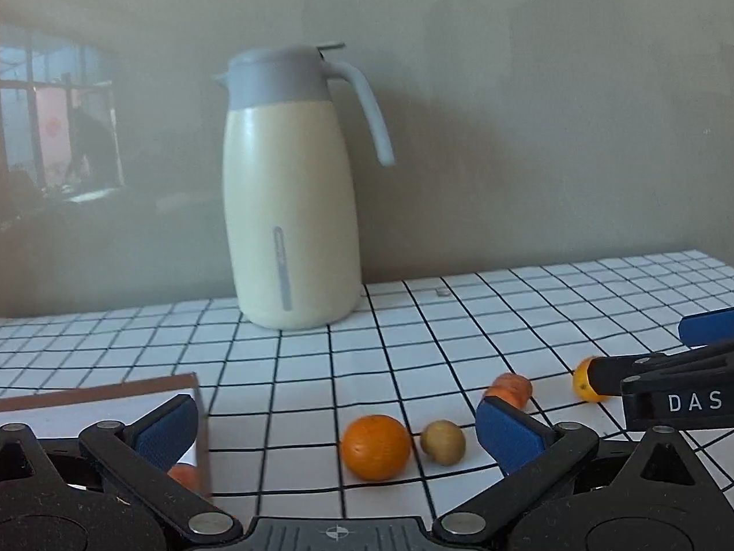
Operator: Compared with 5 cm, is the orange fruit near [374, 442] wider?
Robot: no
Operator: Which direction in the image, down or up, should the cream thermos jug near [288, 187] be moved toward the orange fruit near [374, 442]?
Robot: down
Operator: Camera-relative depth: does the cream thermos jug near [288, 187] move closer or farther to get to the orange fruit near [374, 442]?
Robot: closer
